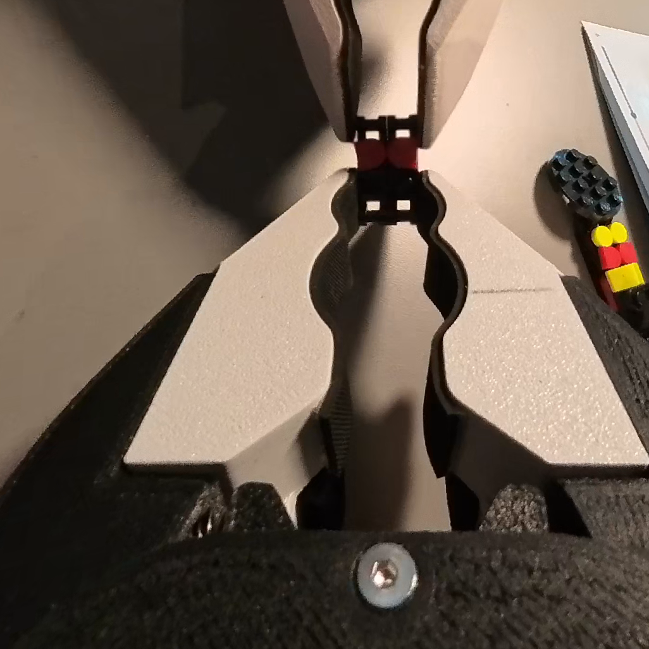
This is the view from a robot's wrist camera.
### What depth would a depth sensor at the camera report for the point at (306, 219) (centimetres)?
11.0cm

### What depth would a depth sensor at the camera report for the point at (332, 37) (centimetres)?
10.7cm

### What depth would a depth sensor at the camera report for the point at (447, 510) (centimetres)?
15.1cm

